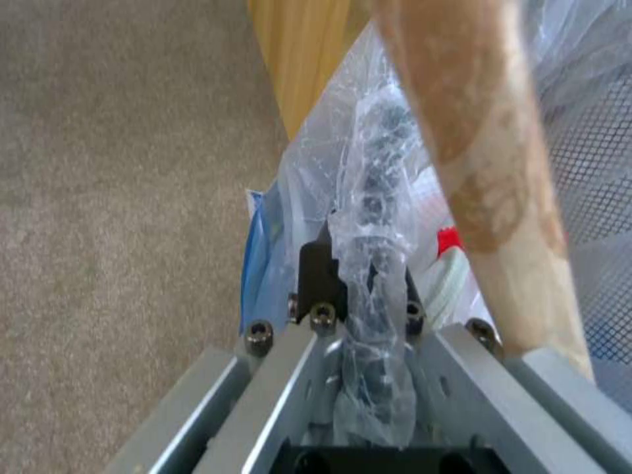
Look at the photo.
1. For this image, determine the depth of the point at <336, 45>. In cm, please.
43.5 cm
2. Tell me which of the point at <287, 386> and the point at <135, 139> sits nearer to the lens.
the point at <287, 386>
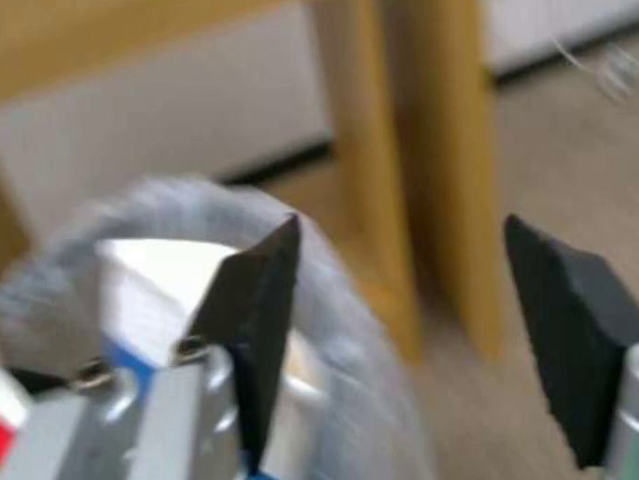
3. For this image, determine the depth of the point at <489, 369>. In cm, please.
59.2 cm
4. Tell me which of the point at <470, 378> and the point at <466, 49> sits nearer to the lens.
the point at <466, 49>
